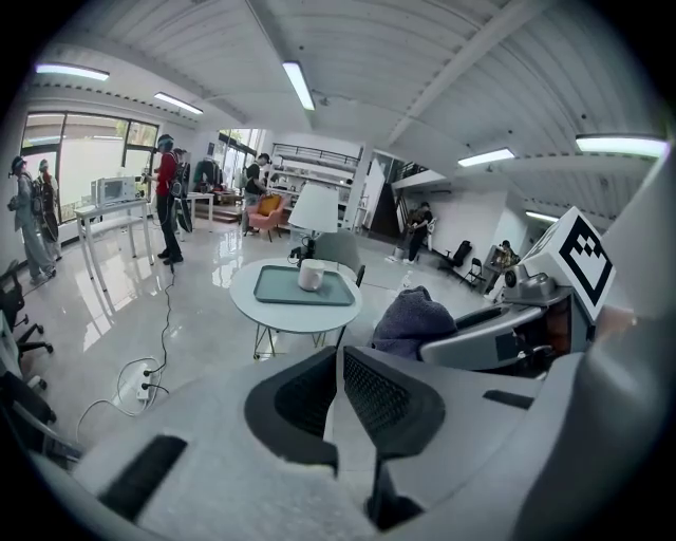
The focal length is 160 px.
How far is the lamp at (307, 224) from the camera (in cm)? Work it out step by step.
True span ≈ 17.3 cm
Endpoints: (291, 224), (336, 226)
Span in the image = √((336 - 291)² + (226 - 224)²) = 45 px
Depth = focal length · true span / span in the image = 160 · 17.3 / 45 = 61.5 cm
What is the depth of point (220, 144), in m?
3.597
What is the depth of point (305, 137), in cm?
371.9
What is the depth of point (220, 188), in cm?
403.7
